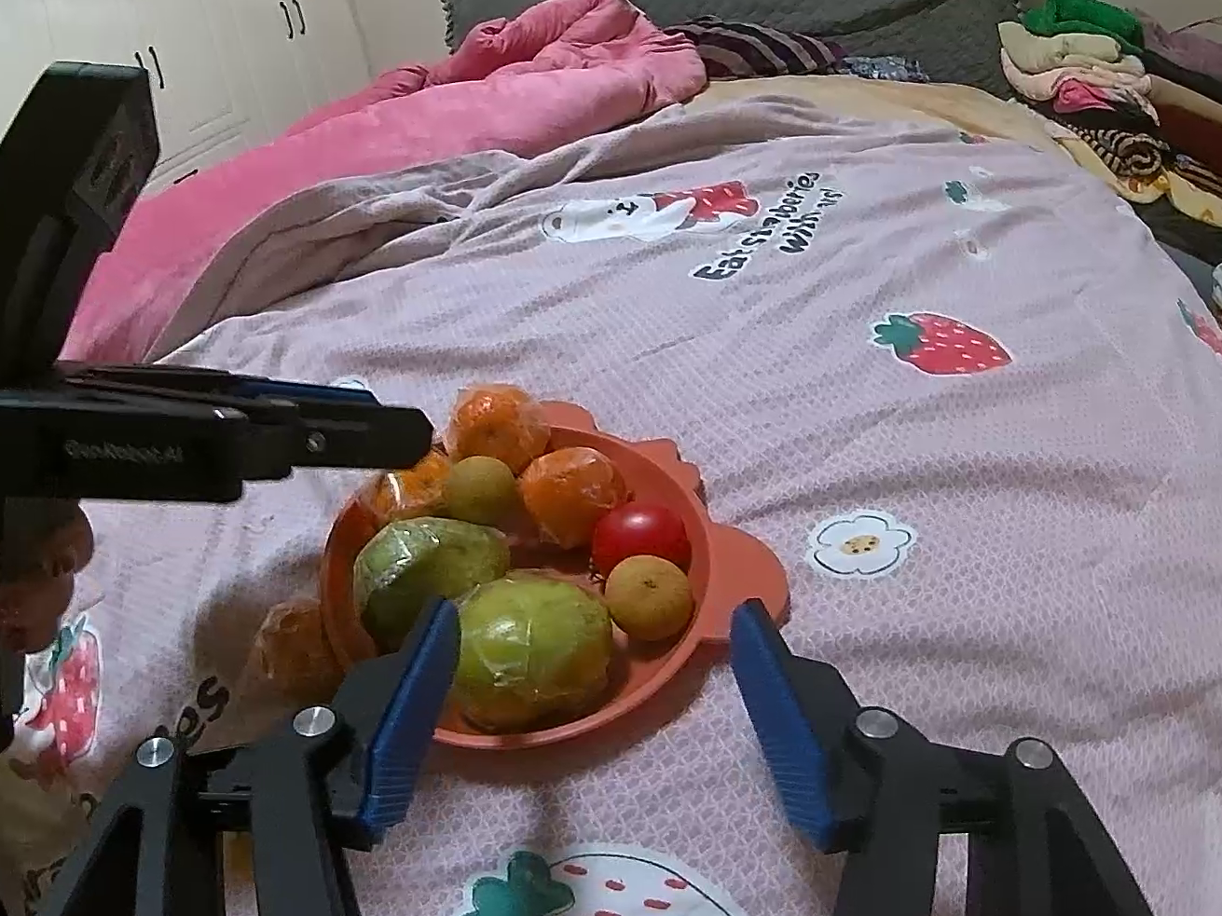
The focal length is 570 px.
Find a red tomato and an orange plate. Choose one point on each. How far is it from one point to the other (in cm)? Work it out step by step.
Red tomato: pixel (638, 529), depth ~ 18.6 cm
Orange plate: pixel (732, 567), depth ~ 16.9 cm
Offset across the image ~ 2.9 cm
Depth offset = 18.6 - 16.9 = 1.7 cm
Total distance = sqrt(offset across the image**2 + depth offset**2) = sqrt(2.9**2 + 1.7**2) = 3.4 cm
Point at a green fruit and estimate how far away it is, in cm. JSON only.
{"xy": [411, 563], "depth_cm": 16.9}
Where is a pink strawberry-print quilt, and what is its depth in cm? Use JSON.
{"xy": [924, 361], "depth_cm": 23.7}
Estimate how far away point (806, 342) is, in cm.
26.1
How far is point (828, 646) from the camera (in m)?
0.148
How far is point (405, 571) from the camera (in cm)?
16.8
